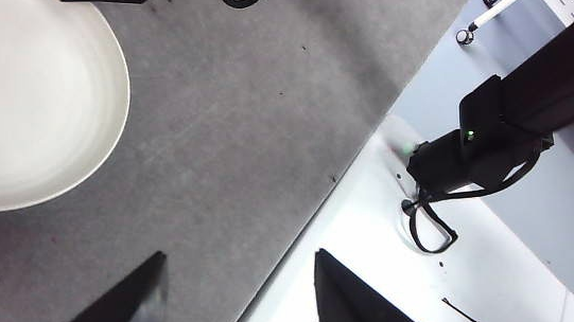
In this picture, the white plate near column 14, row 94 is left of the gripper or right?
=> left
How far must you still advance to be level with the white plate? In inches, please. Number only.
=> 9.3
